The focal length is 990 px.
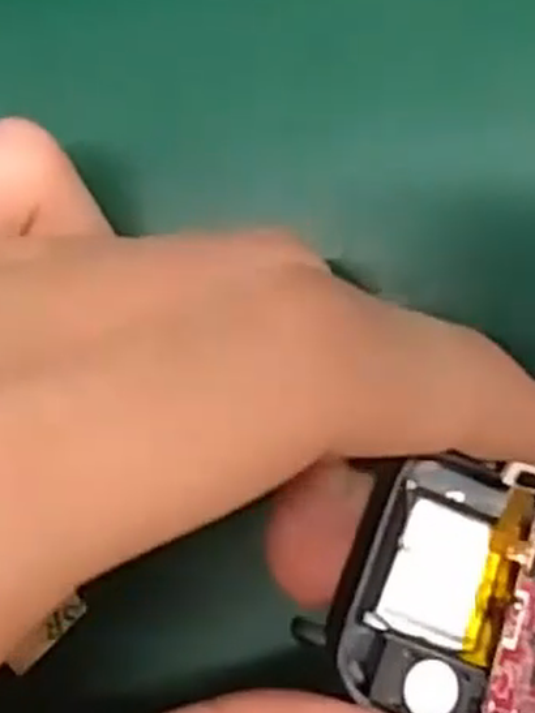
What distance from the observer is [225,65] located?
0.498 metres

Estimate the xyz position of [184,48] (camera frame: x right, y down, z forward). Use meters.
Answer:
(-0.040, -0.151, 0.488)

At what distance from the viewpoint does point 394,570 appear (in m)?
0.126

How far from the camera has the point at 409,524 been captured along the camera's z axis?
12.7cm

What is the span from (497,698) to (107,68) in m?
0.405

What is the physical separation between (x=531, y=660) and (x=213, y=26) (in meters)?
0.420

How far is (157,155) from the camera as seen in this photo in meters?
0.490

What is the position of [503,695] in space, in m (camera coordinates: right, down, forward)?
(0.031, 0.044, 0.128)

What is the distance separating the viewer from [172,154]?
1.625 feet

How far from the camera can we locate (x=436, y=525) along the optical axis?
0.129 m

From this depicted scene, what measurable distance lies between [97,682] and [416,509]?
6.1 centimetres

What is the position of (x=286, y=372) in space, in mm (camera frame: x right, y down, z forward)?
(2, 1, 93)

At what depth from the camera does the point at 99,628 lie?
0.507 ft

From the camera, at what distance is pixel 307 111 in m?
0.512

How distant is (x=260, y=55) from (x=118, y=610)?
1.303ft

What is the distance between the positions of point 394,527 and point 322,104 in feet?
1.359

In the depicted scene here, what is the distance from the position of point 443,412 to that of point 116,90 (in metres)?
0.406

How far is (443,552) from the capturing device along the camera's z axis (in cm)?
12.9
